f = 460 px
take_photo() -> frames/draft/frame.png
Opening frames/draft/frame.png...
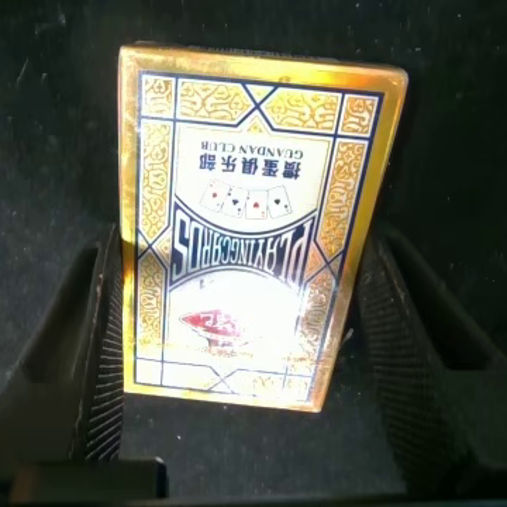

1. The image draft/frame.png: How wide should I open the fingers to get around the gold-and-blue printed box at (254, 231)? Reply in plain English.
Edge to edge, the gold-and-blue printed box at (254, 231) spans 6.1 centimeters.
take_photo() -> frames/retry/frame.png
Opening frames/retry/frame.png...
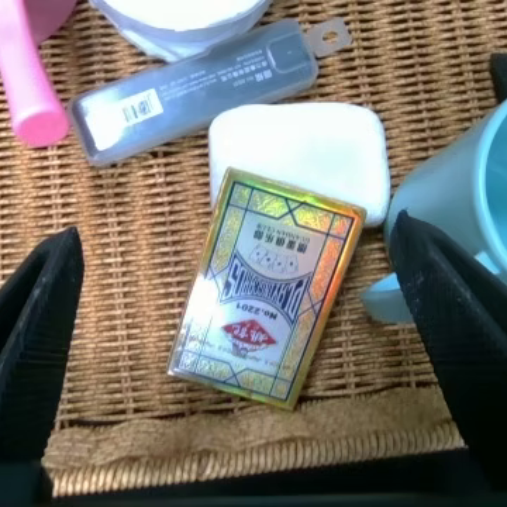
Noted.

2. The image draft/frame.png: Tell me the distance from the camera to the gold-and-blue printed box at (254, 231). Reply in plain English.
Relative to the camera, the gold-and-blue printed box at (254, 231) sits at a depth of 11.2 centimeters.
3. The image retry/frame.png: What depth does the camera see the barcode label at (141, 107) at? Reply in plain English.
The depth of the barcode label at (141, 107) is 22.8 centimeters.
